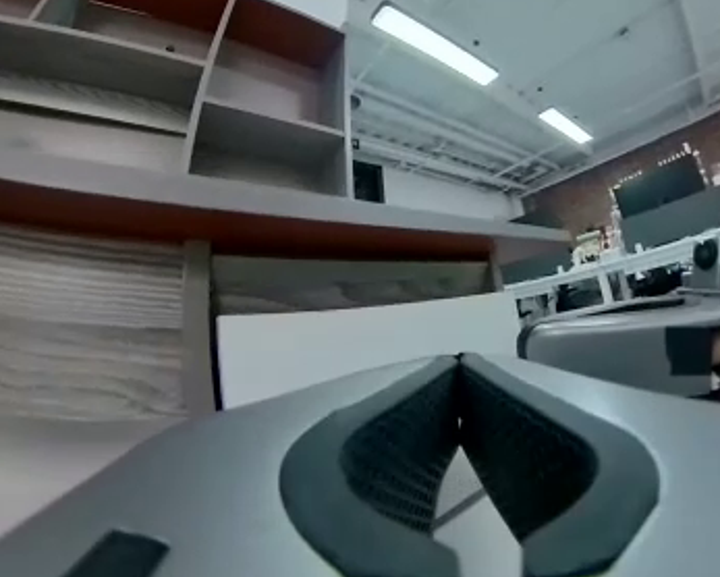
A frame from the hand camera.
Who is nearer to the camera, the point at (687, 15) or the point at (407, 243)?
(a) the point at (407, 243)
(b) the point at (687, 15)
Answer: a
camera to the point at (401, 127) distance pls
(a) 3.3 metres
(b) 1.4 metres
(c) 2.2 metres
(d) 0.9 metres
Answer: a
In this image, which is closer: the point at (451, 171) or the point at (469, 15)?
(a) the point at (469, 15)
(b) the point at (451, 171)
Answer: a
Need depth of the point at (455, 65) from the camera.
(a) 1.9 metres
(b) 1.0 metres
(c) 0.5 metres
Answer: a
